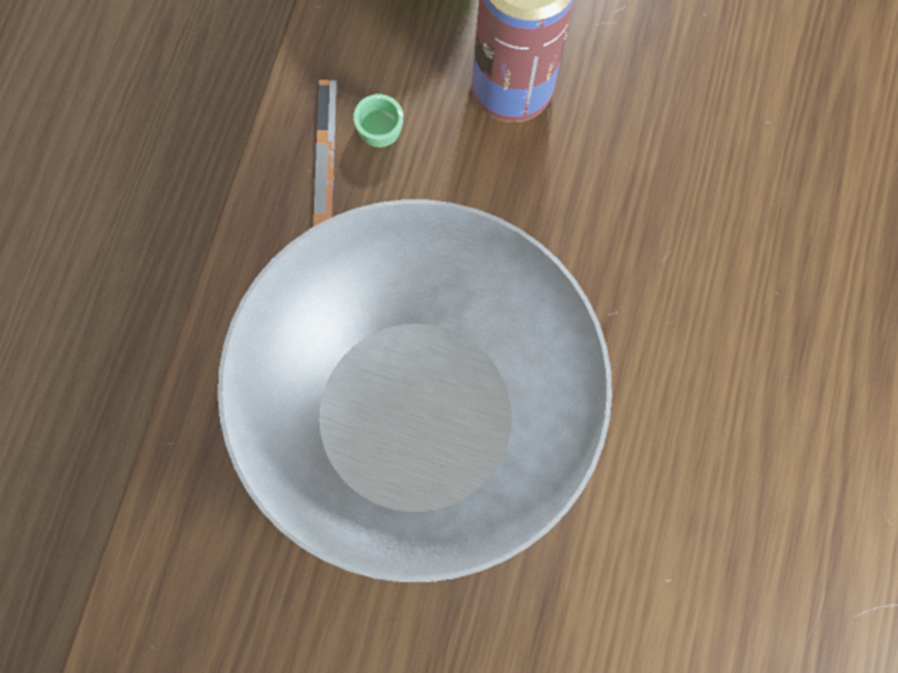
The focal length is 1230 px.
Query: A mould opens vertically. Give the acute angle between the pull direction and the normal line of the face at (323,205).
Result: 1°
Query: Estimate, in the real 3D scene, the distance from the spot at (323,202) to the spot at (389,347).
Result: 4 in
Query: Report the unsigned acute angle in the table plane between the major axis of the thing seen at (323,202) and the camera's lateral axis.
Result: 90°
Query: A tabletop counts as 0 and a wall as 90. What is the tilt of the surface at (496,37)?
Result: 90°
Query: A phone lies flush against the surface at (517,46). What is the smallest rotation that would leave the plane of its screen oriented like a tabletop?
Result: 90°
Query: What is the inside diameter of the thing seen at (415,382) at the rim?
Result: 8 in
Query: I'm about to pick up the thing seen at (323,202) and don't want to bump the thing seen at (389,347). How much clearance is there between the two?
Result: 2 in
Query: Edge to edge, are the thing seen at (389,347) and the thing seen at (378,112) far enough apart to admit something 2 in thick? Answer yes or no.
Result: yes
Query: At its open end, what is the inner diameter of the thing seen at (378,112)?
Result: 1 in
